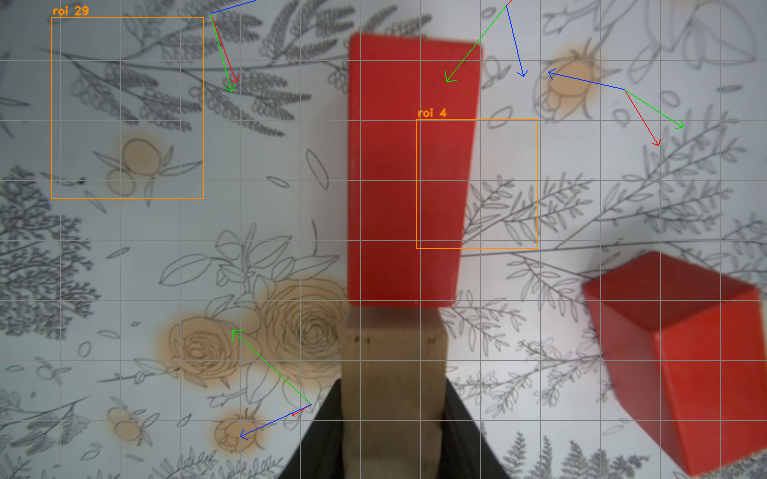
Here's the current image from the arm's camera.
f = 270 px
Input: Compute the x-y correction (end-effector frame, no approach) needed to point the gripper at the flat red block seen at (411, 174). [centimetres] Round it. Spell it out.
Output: One centimetre to the right, seven centimetres up
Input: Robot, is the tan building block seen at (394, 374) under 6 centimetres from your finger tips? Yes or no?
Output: Yes
